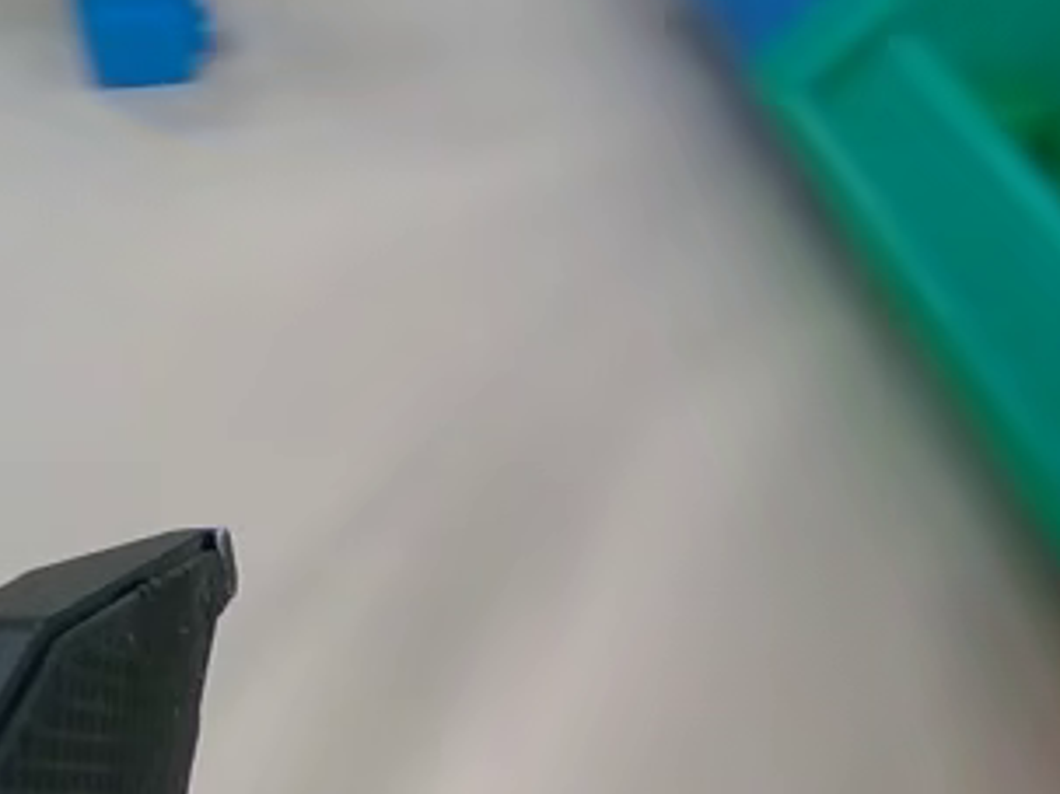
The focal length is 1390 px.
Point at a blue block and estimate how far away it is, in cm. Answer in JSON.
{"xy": [141, 15], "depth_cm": 26.4}
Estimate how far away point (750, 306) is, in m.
0.26
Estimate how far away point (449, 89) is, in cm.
29.5
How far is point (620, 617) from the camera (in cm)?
20.4
